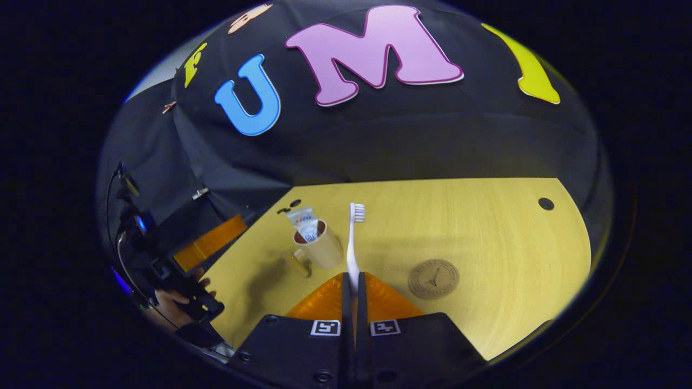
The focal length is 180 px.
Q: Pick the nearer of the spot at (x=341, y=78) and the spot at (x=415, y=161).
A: the spot at (x=341, y=78)
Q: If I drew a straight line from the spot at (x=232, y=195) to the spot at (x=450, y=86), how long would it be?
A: roughly 1065 mm
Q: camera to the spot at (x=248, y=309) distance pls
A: roughly 278 mm
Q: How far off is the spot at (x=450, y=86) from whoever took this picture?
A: roughly 246 mm
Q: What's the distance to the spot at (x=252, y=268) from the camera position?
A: roughly 405 mm
